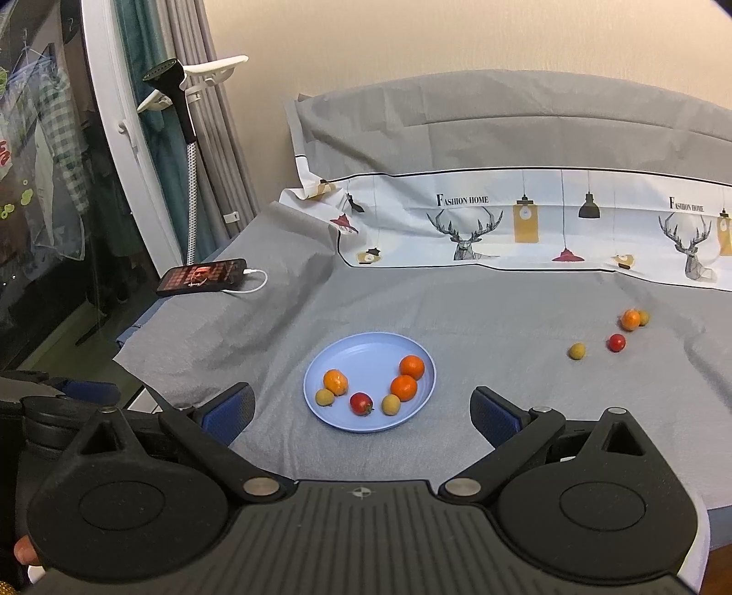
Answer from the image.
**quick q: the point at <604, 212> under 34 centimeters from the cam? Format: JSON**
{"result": false}

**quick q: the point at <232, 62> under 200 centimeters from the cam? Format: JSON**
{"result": true}

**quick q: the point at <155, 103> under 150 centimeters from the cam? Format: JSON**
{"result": true}

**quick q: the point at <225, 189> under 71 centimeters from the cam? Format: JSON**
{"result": false}

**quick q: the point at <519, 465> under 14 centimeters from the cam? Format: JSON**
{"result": true}

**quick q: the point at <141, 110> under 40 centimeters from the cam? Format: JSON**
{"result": false}

